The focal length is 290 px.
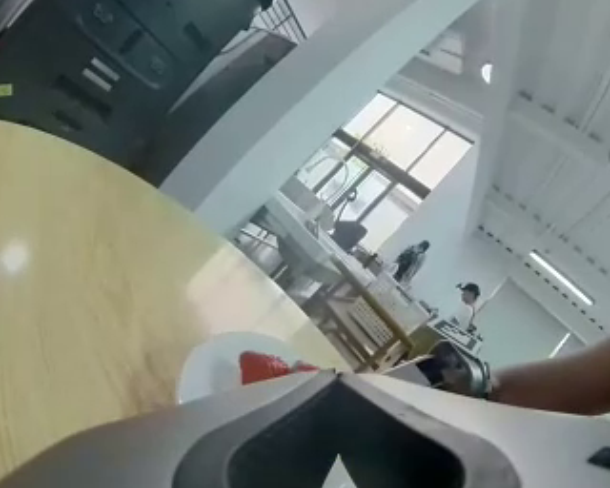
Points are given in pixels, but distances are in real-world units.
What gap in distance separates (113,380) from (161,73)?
33.06 inches

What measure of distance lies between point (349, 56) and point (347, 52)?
0.01 meters

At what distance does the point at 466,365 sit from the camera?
0.727 ft

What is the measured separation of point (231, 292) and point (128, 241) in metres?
0.13

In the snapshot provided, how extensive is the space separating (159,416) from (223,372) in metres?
0.11

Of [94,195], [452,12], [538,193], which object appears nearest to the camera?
[94,195]

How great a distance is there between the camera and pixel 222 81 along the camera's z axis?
0.98 m

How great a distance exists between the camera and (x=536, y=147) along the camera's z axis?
1.96 m

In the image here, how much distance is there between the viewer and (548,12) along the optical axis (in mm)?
996

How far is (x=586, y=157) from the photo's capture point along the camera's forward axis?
55.96 inches

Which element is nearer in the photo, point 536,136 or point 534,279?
point 536,136

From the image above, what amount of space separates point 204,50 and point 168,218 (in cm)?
66.9

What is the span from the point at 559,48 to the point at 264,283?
2133mm

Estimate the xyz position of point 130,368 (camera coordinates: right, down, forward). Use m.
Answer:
(-0.099, 0.071, 0.148)

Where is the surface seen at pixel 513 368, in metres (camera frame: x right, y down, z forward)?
(0.212, 0.135, 0.242)

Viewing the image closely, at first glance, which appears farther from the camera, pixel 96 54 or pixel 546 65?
pixel 546 65

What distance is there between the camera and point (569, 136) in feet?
4.90

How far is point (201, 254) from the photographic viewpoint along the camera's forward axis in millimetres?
347

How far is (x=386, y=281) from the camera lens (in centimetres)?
93.8

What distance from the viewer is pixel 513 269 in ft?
10.03

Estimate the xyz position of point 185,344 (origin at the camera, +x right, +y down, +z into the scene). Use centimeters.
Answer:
(-8.8, 7.4, 20.4)

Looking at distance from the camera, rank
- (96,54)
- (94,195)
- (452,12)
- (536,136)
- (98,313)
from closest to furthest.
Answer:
(98,313)
(94,195)
(96,54)
(452,12)
(536,136)

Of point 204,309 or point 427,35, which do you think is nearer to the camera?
point 204,309
